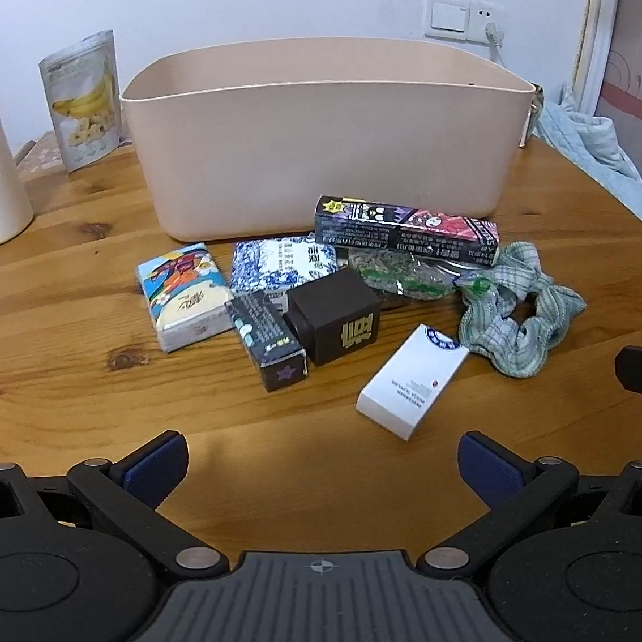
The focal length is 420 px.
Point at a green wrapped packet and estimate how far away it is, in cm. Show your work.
Location: (403, 275)
Opposite edges: (348, 264), (454, 284)
Span in the image = √((454 - 348)² + (284 - 264)²) = 108 px
True span ≈ 6.1 cm
Depth = focal length · true span / span in the image = 420 · 6.1 / 108 = 23.7 cm
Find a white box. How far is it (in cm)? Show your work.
Location: (411, 380)
Opposite edges: (387, 361), (437, 397)
Span in the image = √((437 - 387)² + (397 - 361)²) = 62 px
True span ≈ 3.1 cm
Depth = focal length · true span / span in the image = 420 · 3.1 / 62 = 21.0 cm
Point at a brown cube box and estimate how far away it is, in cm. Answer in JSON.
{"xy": [338, 317], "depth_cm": 20.9}
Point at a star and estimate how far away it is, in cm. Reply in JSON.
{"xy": [285, 372], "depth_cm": 20.9}
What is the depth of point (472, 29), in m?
0.600
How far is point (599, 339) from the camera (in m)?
0.239
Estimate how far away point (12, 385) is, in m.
0.210
